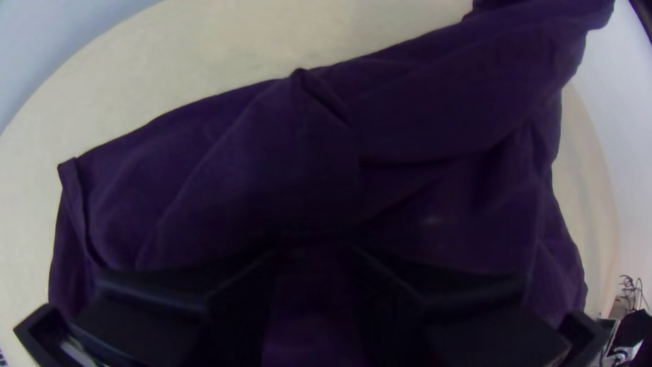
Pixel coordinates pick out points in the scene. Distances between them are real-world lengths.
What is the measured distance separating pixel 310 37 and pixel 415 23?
0.110 m

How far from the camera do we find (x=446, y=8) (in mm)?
210

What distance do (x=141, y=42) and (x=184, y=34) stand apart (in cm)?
4.9

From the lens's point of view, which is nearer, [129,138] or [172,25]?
[129,138]

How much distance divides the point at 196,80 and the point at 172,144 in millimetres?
54

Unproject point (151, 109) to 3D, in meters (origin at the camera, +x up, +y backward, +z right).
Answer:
(0.052, -0.133, -0.121)

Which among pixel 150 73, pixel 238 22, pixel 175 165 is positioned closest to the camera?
pixel 175 165

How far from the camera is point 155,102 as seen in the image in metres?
0.135

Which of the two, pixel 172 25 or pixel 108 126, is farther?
pixel 172 25

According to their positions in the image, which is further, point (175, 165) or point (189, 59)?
point (189, 59)

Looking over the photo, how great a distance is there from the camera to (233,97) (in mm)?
132

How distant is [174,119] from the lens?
126mm

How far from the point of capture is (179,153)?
120 mm

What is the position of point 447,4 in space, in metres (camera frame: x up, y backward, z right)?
(0.221, -0.214, 0.155)

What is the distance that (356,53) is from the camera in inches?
6.49

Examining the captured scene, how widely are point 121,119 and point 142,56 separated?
0.063 meters

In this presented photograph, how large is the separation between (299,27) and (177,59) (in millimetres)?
99

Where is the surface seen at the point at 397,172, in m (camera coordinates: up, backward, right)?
(0.006, -0.128, 0.038)

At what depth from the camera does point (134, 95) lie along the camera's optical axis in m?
0.133

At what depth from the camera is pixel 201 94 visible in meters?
0.140

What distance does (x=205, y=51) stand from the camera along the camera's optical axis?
0.149m

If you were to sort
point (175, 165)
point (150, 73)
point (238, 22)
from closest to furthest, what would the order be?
point (175, 165) < point (150, 73) < point (238, 22)

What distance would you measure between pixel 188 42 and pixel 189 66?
31 mm
